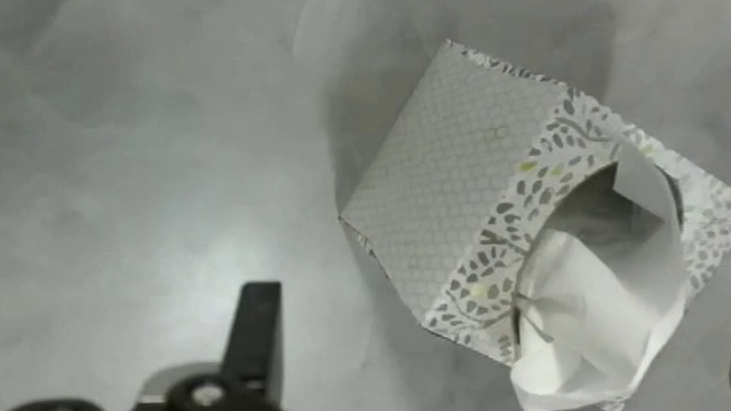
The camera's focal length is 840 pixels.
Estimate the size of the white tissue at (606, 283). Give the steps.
Real size: about 10.9 cm
Edge pixels: (523, 408), (669, 189)
Size in pixels = sqrt((669 - 523)^2 + (408 - 189)^2) = 263 px
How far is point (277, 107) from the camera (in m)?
0.420
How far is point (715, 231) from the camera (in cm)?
35.4
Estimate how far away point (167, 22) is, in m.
0.394
